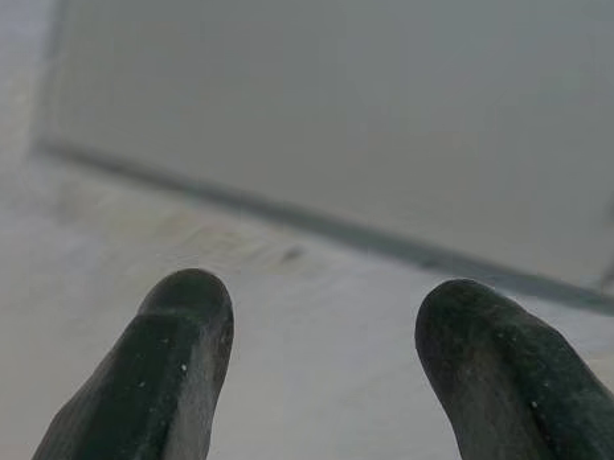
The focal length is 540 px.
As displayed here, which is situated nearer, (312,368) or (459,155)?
(459,155)

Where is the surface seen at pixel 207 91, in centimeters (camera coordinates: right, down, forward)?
(-3.1, -4.3, 16.7)

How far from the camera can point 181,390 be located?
0.208 feet

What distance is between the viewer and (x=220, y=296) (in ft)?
0.31

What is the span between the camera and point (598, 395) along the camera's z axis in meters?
0.06

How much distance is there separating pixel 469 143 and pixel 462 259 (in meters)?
0.05

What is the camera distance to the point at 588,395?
2.51 inches

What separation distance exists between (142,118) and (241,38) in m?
0.04

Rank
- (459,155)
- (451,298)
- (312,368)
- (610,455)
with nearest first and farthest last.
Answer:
(610,455) → (451,298) → (459,155) → (312,368)

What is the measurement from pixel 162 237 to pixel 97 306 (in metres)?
0.04

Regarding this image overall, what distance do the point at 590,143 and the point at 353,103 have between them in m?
0.09

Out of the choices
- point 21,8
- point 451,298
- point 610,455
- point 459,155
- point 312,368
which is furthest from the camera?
point 312,368

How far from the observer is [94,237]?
0.18 m

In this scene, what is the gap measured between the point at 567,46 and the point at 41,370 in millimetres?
226

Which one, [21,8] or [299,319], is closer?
[21,8]

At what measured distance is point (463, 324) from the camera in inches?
3.37

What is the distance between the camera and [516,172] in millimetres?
196

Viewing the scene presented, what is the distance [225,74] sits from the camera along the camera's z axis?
0.17 metres

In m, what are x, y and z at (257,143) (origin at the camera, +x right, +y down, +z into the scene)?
(-0.017, -0.028, 0.178)

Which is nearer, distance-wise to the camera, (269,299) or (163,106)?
(163,106)

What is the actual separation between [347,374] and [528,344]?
0.552 ft

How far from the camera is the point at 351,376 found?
0.766 feet

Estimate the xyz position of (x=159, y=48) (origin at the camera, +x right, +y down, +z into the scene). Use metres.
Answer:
(-0.044, -0.054, 0.159)
